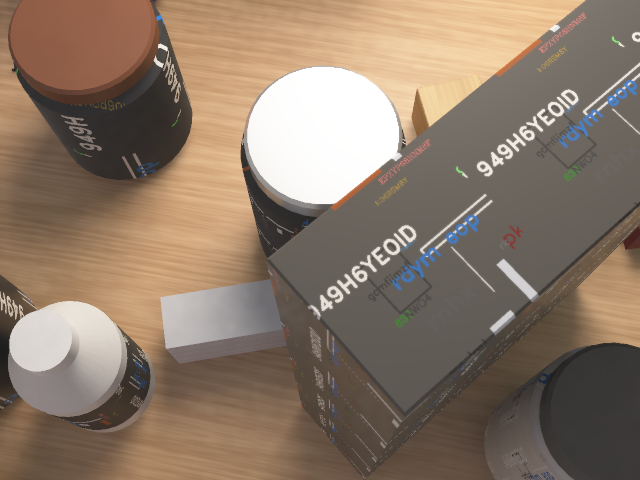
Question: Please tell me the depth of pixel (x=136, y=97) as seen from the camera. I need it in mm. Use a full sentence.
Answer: Relative to the camera, pixel (x=136, y=97) sits at a depth of 481 mm.

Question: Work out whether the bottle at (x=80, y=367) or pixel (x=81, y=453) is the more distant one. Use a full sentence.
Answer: Ranking the bottle at (x=80, y=367) and pixel (x=81, y=453) by depth, the farther comes out as pixel (x=81, y=453).

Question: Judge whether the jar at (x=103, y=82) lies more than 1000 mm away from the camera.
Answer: no

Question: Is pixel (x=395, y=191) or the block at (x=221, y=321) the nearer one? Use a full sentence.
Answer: Between pixel (x=395, y=191) and the block at (x=221, y=321), the one that comes first in depth is pixel (x=395, y=191).

